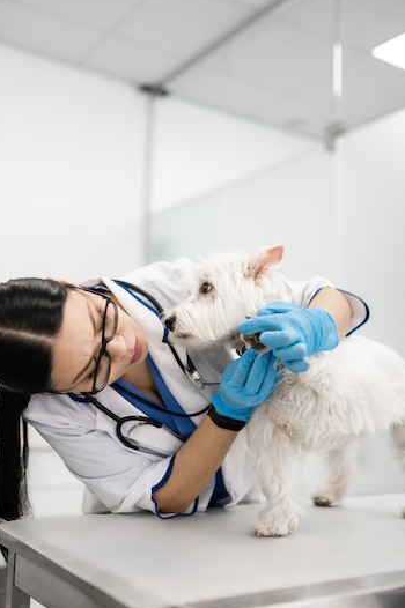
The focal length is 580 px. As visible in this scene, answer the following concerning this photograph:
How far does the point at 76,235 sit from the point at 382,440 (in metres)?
2.41

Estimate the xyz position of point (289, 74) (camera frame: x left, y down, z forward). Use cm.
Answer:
(-48, -126, 323)

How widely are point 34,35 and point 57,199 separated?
0.94 m

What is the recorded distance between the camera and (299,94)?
3.19 meters

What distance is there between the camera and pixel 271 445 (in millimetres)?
1006

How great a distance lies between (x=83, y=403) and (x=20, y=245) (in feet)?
8.32

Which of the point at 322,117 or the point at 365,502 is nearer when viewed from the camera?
the point at 365,502

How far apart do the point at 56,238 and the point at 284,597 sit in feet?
10.7

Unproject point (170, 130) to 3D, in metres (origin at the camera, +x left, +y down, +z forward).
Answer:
(0.22, -1.18, 3.96)

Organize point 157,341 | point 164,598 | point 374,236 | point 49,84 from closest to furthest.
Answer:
point 164,598 < point 157,341 < point 374,236 < point 49,84

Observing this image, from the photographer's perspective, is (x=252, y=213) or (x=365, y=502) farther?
(x=252, y=213)

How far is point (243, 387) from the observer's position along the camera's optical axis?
96cm

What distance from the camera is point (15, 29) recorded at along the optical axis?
132 inches

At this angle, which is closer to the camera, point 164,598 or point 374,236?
point 164,598

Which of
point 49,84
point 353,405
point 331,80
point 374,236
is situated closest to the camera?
point 353,405

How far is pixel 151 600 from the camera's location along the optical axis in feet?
1.92

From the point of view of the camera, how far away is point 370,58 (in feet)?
8.01

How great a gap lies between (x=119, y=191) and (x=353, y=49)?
5.87 feet

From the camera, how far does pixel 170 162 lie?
3.95 m

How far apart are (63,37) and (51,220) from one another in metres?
1.06

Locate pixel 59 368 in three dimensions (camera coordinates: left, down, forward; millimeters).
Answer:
(243, 109, 983)

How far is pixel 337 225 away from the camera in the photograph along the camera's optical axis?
2.51 meters

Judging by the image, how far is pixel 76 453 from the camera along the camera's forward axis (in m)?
1.11
